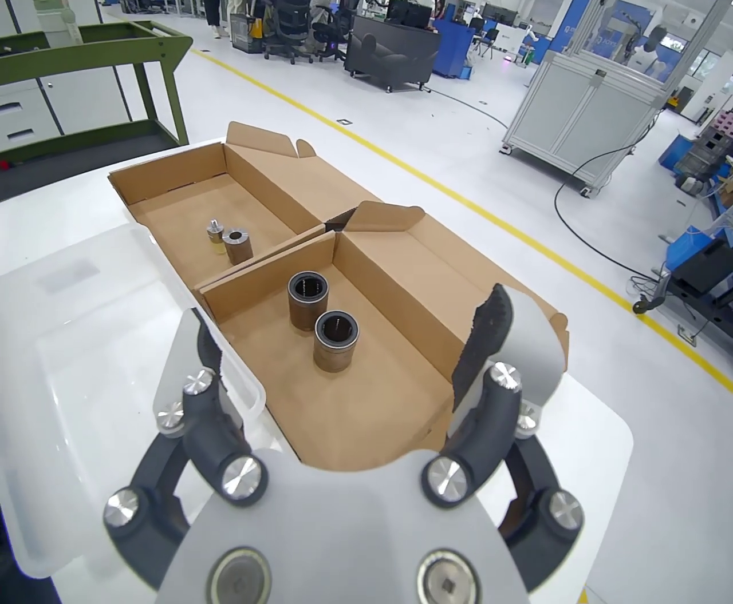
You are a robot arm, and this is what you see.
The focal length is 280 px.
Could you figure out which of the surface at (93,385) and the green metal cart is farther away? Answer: the green metal cart
